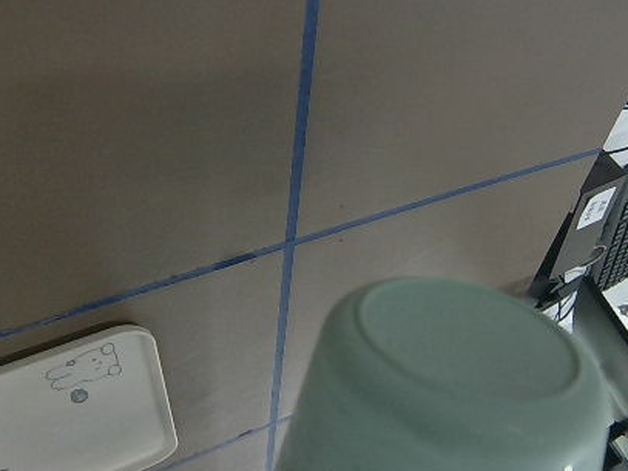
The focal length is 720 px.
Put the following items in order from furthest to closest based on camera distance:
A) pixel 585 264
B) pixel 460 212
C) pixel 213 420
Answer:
pixel 585 264, pixel 213 420, pixel 460 212

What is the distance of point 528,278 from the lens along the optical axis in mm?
1015

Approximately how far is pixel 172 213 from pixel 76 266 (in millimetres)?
85

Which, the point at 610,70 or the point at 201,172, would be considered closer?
the point at 201,172

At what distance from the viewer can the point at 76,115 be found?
0.47m

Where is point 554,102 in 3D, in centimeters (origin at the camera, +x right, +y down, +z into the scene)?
(24.2, -13.3, 70.1)

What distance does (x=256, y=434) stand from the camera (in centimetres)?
100.8

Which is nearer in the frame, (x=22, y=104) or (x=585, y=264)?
(x=22, y=104)

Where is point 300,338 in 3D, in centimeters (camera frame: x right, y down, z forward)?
(-1.6, 12.0, 85.1)

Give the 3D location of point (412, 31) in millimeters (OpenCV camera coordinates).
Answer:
(76, -158, 542)

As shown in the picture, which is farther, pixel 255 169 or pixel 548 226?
pixel 548 226

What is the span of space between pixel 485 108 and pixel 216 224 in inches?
10.61

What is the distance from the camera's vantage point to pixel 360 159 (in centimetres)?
63.7

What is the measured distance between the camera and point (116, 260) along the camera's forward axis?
60.1cm

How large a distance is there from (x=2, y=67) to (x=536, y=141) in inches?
20.64

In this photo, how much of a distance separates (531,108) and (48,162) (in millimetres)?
447

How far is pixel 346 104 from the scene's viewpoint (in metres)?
0.57

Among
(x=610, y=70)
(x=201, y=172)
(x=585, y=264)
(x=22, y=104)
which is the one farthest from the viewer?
(x=585, y=264)

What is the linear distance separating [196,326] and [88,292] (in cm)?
14.2

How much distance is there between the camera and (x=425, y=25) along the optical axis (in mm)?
542

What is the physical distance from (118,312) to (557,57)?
465 mm

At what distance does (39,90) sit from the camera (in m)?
0.45

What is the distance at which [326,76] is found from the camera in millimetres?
540
